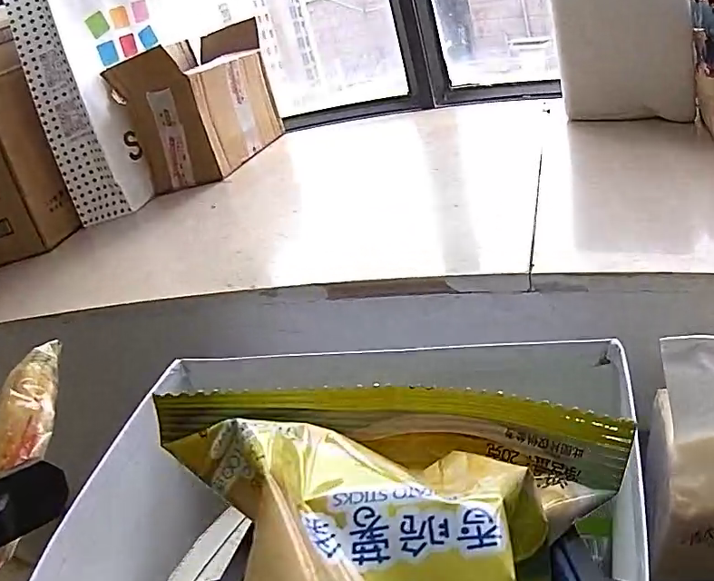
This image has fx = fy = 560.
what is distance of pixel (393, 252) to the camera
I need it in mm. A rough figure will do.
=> 413
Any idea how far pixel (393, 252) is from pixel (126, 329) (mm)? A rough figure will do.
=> 258
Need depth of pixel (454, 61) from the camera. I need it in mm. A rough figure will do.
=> 834
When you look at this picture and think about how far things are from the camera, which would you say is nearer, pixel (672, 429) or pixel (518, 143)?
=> pixel (672, 429)
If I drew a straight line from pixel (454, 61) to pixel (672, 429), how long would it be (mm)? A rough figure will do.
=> 729
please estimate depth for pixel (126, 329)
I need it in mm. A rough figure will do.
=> 487
